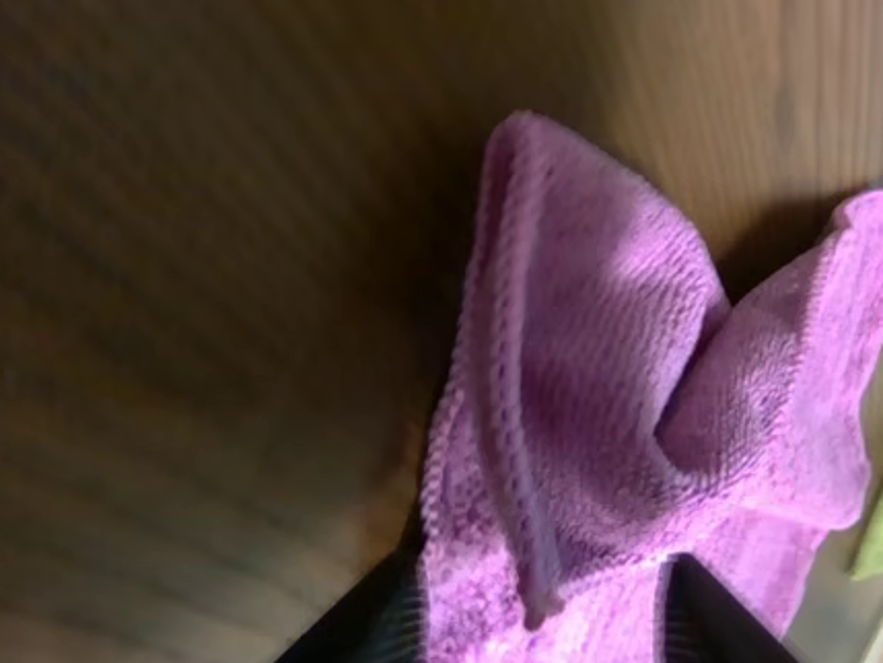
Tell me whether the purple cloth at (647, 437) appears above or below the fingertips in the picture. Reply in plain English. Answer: In the picture, the purple cloth at (647, 437) is above the fingertips.
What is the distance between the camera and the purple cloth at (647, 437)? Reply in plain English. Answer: 10.8 cm or so.
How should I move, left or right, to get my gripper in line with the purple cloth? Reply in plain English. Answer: My answer: right.
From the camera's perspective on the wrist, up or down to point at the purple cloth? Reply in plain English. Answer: Up, in the camera frame.
